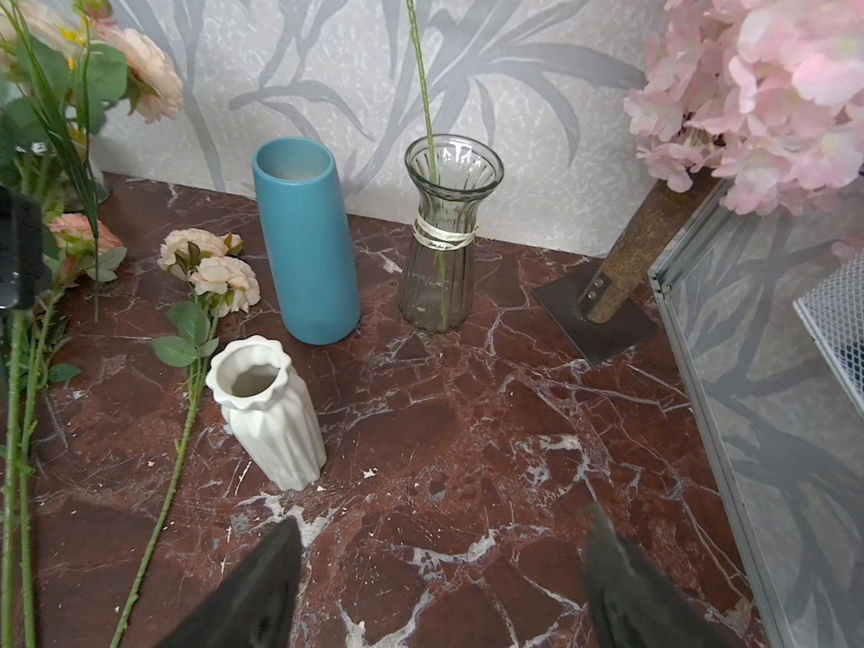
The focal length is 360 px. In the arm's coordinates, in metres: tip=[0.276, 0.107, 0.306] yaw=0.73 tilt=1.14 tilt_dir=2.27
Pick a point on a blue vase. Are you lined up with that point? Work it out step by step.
Blue vase: pixel (303, 217)
Where the gripper would land if lowered straight down: (417, 610)
Gap right in the picture ~ -0.122 m
Gap up in the picture ~ 0.260 m
Picture right, in the arm's axes = (cos(yaw), sin(yaw)) = (cos(0.73), sin(0.73)) = (0.745, 0.667)
Picture up, in the arm's axes = (-sin(yaw), cos(yaw)) = (-0.667, 0.745)
Move = gap right * picture right + gap up * picture up = -0.122 * (0.745, 0.667) + 0.260 * (-0.667, 0.745) = (-0.264, 0.112) m
Target = tip + move = (0.276, 0.107) + (-0.264, 0.112) = (0.012, 0.219) m
Distance to move = sqrt((-0.264)**2 + 0.112**2) = 0.287 m
Lined up (within 0.02 m)? 0.287 >= 0.02, so no
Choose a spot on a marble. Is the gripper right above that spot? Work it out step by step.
Marble: pixel (479, 435)
Where the gripper would land if lowered straight down: (417, 610)
Gap right in the picture ~ 0.066 m
Gap up in the picture ~ 0.159 m
Picture right, in the arm's axes = (cos(yaw), sin(yaw)) = (cos(0.73), sin(0.73)) = (0.745, 0.667)
Picture up, in the arm's axes = (-sin(yaw), cos(yaw)) = (-0.667, 0.745)
Move = gap right * picture right + gap up * picture up = 0.066 * (0.745, 0.667) + 0.159 * (-0.667, 0.745) = (-0.057, 0.162) m
Target = tip + move = (0.276, 0.107) + (-0.057, 0.162) = (0.219, 0.269) m
Distance to move = sqrt((-0.057)**2 + 0.162**2) = 0.172 m
Lined up (within 0.02 m)? 0.172 >= 0.02, so no
